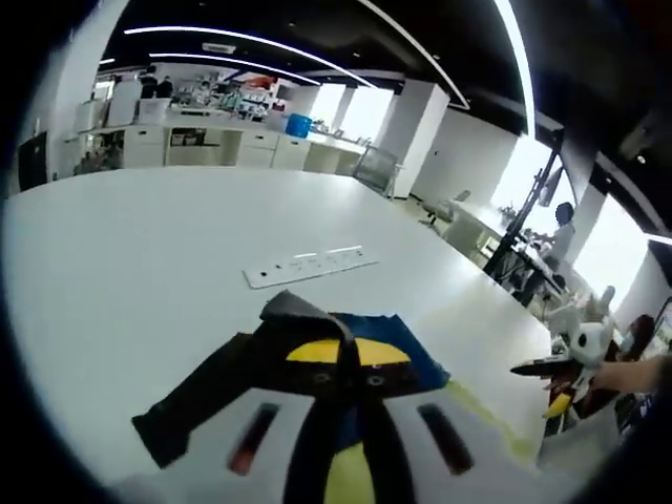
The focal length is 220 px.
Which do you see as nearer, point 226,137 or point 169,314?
point 169,314

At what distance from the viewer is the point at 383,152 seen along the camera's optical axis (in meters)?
2.790

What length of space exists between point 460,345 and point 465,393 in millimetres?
110

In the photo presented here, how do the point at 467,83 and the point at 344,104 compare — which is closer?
the point at 467,83

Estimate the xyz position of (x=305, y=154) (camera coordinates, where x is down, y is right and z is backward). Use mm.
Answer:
(-1018, -456, -2303)

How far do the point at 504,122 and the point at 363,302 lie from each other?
5418 millimetres

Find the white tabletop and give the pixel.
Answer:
(126, 263)

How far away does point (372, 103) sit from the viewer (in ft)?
16.847

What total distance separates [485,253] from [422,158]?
246.2 cm

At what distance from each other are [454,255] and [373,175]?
7.417 feet

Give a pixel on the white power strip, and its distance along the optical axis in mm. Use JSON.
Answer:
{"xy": [307, 267], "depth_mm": 402}

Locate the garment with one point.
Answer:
(394, 341)

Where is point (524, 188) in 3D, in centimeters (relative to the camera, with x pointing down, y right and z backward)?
(-120.5, 373.6, -340.6)

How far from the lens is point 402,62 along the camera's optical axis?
10.318 ft

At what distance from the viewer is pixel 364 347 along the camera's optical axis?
0.098 meters

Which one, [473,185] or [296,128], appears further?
[473,185]

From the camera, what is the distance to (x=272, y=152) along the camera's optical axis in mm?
2052

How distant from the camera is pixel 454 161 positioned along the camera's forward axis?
442.9 centimetres

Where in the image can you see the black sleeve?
[200,404]

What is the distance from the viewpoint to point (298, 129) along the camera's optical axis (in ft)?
7.414

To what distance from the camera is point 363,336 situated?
0.990 feet
